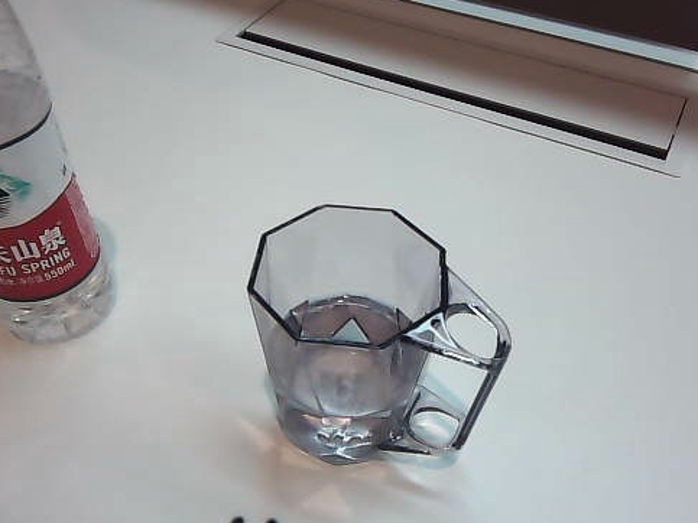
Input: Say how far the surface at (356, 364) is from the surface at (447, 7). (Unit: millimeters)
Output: 487 millimeters
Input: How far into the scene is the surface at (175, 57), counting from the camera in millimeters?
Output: 574 millimeters
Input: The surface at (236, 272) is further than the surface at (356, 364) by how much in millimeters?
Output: 145 millimeters
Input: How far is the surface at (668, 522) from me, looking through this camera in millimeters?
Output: 295 millimeters
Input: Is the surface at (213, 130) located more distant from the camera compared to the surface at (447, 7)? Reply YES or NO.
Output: NO
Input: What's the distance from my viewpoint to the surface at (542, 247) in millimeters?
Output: 419 millimeters
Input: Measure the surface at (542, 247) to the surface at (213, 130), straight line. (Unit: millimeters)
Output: 254 millimeters
